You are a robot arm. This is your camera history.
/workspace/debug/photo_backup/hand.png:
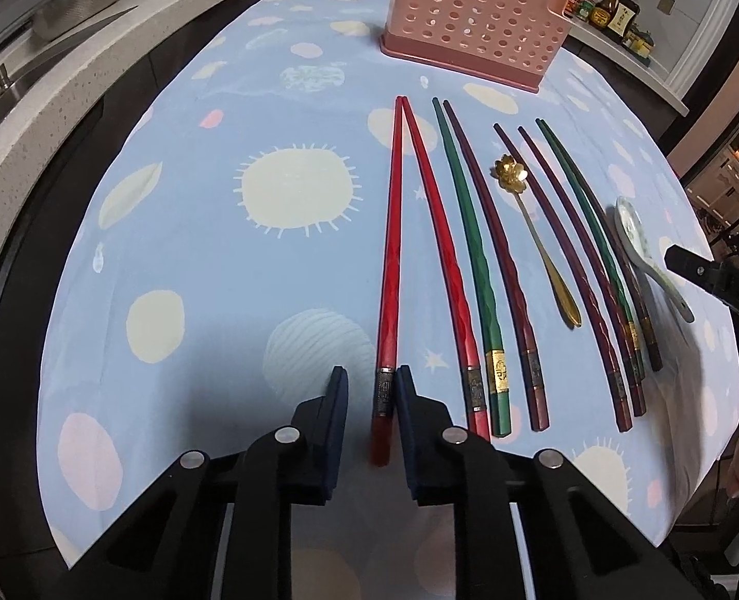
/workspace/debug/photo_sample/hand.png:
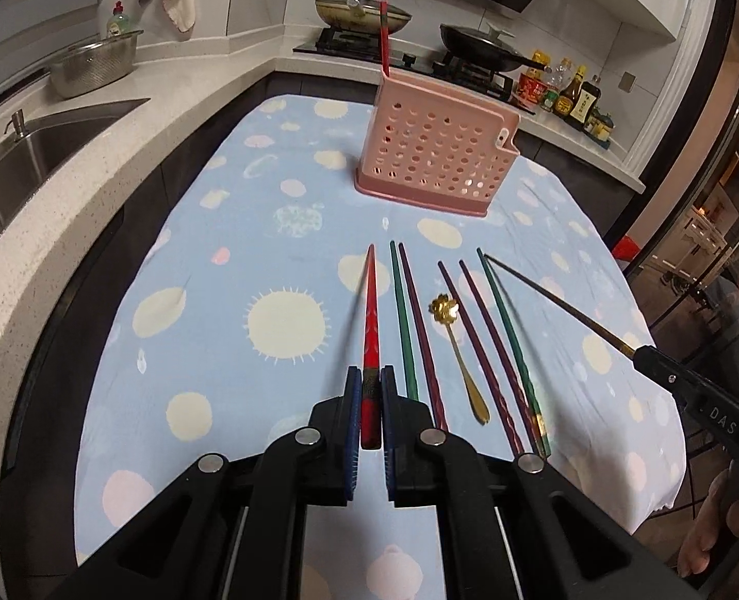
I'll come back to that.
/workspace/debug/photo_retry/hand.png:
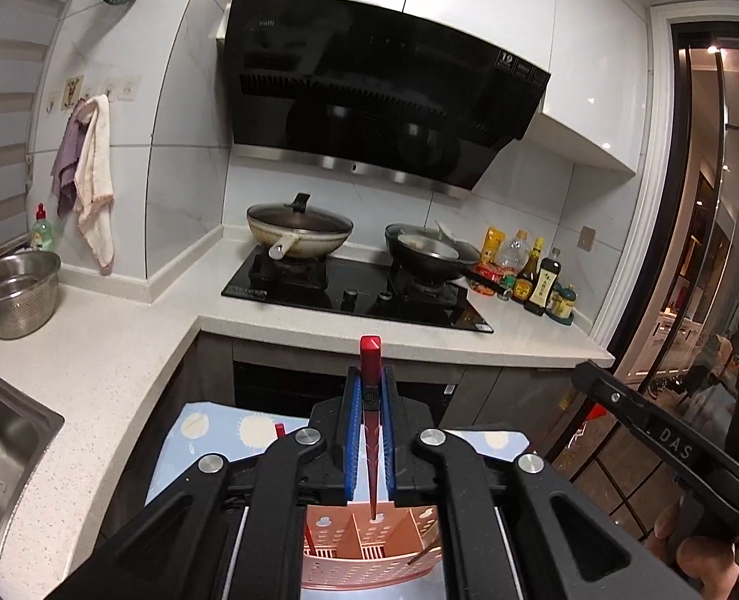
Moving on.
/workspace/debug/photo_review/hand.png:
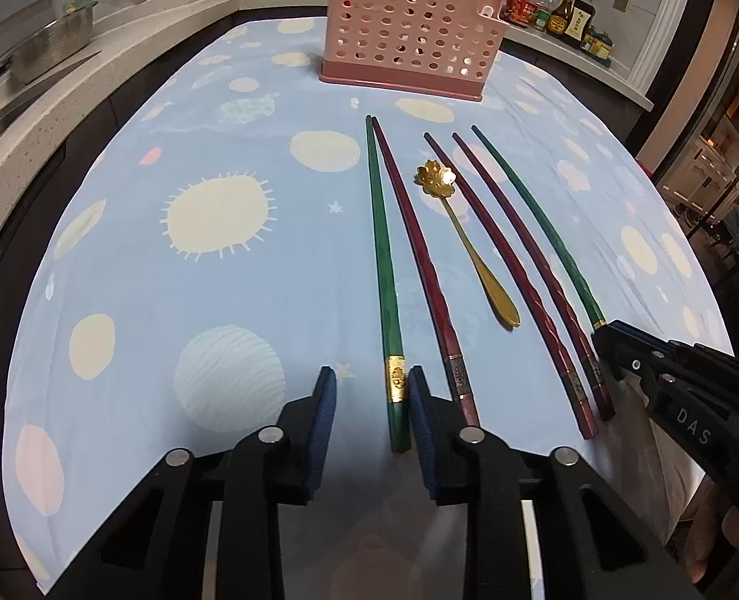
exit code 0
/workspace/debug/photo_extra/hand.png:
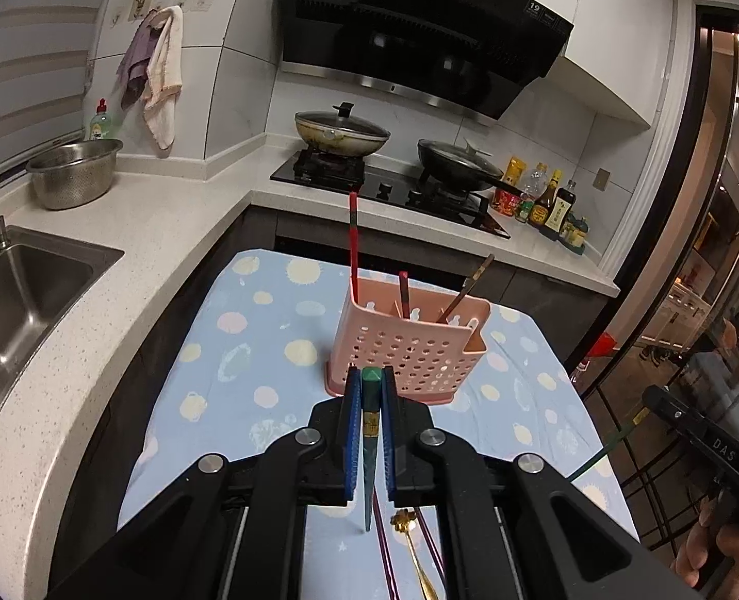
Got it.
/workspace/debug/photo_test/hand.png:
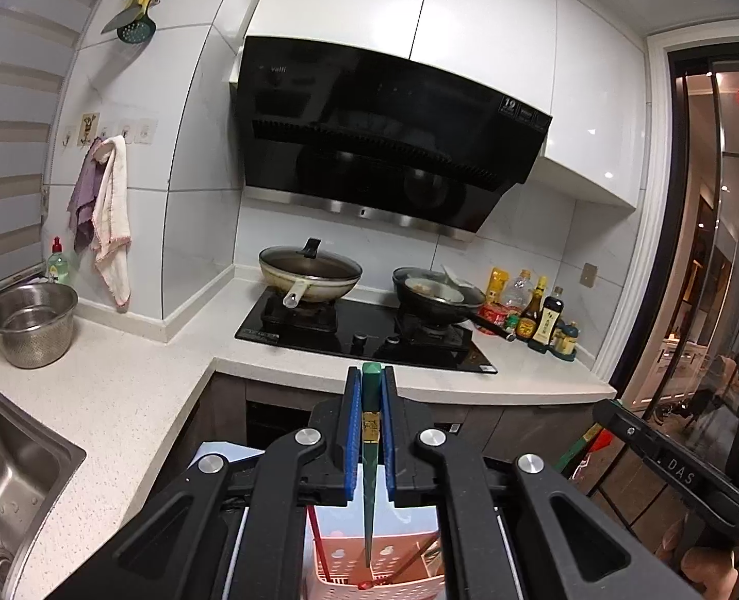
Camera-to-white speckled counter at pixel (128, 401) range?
Depth: 436 millimetres.
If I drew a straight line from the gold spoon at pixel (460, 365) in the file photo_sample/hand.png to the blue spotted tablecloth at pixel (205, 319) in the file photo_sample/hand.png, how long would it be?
I'd say 208 millimetres.
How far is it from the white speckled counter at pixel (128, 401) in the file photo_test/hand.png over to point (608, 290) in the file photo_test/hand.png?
Around 1520 millimetres, point to point.
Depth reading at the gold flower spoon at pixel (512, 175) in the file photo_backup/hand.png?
Roughly 180 millimetres from the viewpoint.
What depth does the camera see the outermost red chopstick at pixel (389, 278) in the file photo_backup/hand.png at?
Looks like 147 millimetres.
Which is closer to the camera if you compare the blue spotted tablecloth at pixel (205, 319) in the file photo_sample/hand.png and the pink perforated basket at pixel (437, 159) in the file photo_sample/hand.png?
Going with the blue spotted tablecloth.
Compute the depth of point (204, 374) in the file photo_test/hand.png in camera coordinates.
Close to 600 millimetres.
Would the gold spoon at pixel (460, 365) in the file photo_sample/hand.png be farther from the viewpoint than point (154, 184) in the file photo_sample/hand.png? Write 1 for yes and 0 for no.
0
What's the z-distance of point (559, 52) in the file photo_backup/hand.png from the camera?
It's about 365 millimetres away.
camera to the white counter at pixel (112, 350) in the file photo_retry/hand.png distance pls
441 millimetres, roughly.
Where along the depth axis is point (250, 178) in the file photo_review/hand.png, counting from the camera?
177 millimetres.
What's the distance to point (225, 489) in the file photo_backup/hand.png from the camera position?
Around 64 millimetres.
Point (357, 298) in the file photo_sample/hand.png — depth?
270 millimetres from the camera.
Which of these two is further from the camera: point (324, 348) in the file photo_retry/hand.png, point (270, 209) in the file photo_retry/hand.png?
Point (270, 209) in the file photo_retry/hand.png is the farther one.
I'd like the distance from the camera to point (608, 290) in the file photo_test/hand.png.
I'd say 1003 millimetres.
